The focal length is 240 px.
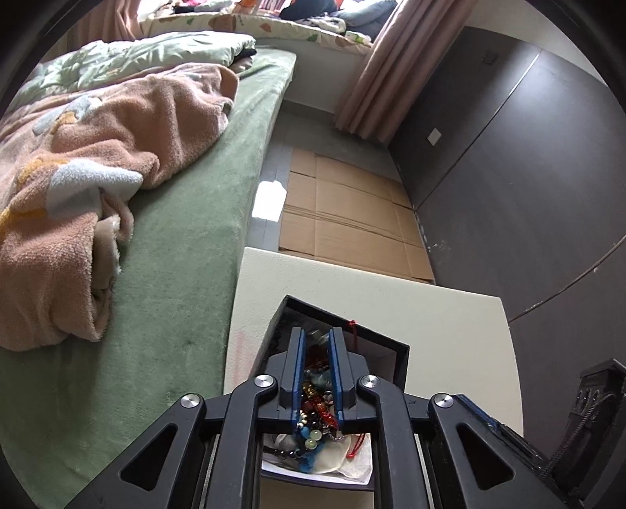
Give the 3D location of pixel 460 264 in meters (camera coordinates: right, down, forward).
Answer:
(0.576, -0.031, 0.831)

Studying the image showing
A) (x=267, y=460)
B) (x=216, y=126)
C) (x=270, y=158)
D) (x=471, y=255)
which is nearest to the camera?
(x=267, y=460)

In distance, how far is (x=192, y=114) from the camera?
239 mm

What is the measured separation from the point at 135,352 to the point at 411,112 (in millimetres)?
1744

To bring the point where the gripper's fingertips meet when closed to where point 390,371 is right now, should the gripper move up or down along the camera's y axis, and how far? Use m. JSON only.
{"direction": "down", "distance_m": 0.041}

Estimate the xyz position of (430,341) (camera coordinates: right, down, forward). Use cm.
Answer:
(13.5, 8.0, 24.9)

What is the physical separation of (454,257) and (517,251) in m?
0.301

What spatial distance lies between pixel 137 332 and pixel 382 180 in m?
1.326

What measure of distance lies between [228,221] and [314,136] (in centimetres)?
124.7

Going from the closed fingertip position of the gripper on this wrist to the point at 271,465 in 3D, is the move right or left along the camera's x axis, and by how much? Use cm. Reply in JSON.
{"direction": "left", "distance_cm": 2.8}

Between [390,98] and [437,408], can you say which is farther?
[390,98]

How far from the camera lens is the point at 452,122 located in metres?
0.885

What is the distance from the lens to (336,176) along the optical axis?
3.616 feet

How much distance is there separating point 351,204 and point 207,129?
2.729 ft

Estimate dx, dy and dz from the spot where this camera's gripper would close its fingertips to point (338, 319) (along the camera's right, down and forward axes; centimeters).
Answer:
(1.6, -0.2, 3.1)

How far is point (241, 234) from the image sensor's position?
0.256m

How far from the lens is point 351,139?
1377mm

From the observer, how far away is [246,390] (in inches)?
2.84

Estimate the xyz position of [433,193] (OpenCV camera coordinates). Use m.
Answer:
(0.579, -0.385, 1.029)

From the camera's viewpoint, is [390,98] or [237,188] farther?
[390,98]

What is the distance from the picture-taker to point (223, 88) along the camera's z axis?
34.4 cm

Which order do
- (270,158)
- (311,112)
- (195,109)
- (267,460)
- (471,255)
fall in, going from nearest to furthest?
(267,460)
(195,109)
(471,255)
(270,158)
(311,112)

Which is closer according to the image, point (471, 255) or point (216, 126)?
point (216, 126)

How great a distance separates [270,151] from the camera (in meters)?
1.046

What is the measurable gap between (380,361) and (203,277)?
0.170m

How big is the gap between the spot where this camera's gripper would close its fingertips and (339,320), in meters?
0.036

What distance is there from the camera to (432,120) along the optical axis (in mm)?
1047
